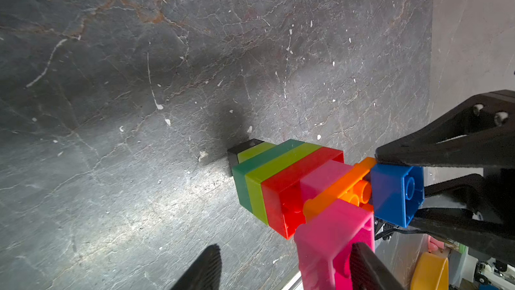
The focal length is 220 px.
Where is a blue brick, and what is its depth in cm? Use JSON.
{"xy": [395, 195], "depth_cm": 12.1}
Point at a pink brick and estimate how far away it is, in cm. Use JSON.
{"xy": [331, 262], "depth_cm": 8.2}
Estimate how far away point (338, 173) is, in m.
0.132
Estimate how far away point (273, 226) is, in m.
0.142
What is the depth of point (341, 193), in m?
0.115
